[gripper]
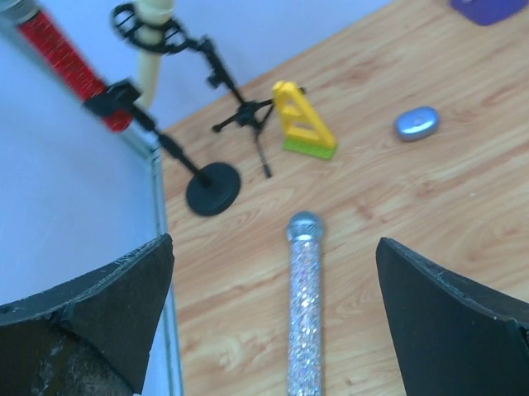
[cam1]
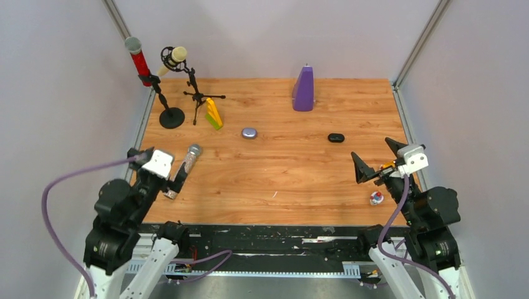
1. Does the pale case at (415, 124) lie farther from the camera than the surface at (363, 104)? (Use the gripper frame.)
No
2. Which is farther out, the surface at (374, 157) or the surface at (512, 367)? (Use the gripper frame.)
The surface at (374, 157)
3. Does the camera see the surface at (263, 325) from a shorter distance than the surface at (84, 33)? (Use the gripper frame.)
Yes
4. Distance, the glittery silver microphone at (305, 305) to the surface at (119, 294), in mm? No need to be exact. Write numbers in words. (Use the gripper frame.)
Three hundred fifty-eight millimetres
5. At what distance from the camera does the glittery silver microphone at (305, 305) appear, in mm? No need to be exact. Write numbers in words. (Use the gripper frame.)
Four hundred twenty-nine millimetres
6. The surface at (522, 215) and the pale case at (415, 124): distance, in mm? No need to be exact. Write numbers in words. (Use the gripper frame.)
One hundred eighty-six millimetres
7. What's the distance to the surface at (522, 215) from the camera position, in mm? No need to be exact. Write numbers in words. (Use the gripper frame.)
Four hundred eight millimetres
